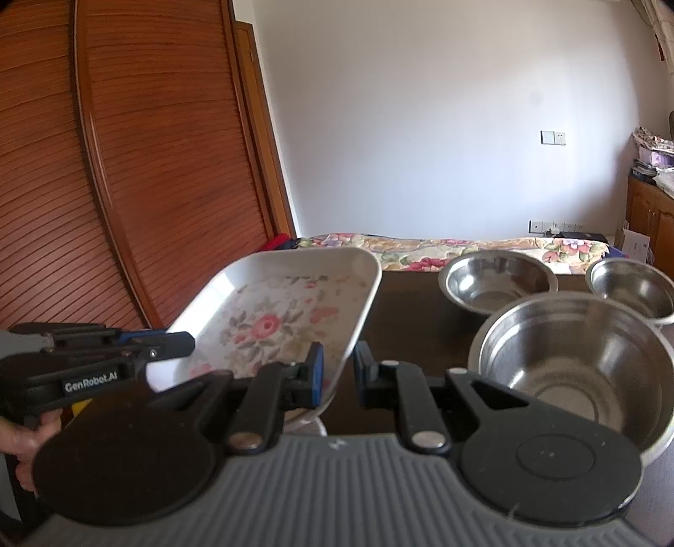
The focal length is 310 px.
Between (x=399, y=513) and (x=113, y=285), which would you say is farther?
(x=113, y=285)

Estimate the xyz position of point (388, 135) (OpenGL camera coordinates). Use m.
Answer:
(0.337, 1.042, -2.034)

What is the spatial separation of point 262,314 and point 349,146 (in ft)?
7.421

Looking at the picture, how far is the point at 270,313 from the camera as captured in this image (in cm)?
19.1

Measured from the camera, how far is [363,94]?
6.365ft

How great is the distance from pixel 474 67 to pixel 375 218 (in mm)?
1397

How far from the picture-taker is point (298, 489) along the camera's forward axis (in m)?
0.045

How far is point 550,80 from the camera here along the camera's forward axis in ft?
4.370

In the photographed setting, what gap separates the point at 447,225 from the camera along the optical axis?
217.7cm

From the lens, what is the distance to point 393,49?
66.27 inches

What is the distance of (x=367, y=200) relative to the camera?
7.735ft

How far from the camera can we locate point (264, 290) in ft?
0.683

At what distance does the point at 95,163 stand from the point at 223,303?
33.26 inches

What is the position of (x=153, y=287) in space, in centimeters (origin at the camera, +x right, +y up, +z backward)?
(-61.3, -2.4, -87.0)

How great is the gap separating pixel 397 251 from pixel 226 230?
74.5cm

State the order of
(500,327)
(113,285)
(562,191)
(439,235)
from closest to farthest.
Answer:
1. (500,327)
2. (113,285)
3. (562,191)
4. (439,235)

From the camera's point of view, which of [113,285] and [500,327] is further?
[113,285]

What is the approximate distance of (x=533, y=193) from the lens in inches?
69.84

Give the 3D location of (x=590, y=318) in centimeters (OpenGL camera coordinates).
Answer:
(21.0, -3.3, -19.7)

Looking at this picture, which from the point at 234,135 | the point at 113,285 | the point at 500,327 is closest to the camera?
the point at 500,327

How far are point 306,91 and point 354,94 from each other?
0.411 metres

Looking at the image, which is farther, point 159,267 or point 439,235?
point 439,235

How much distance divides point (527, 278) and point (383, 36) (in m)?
2.174
